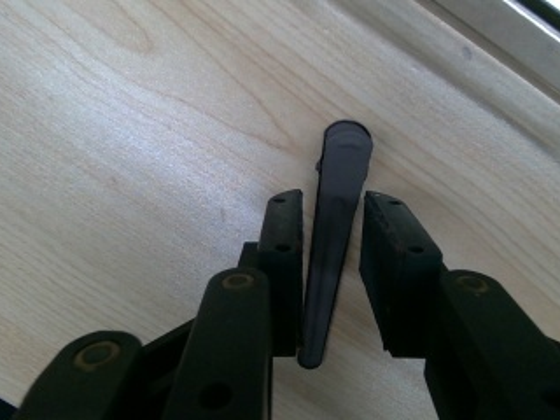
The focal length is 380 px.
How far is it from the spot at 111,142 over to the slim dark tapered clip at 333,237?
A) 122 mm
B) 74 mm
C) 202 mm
B)
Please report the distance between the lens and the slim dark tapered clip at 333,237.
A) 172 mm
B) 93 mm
B)
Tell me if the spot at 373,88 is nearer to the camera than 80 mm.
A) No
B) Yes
A)
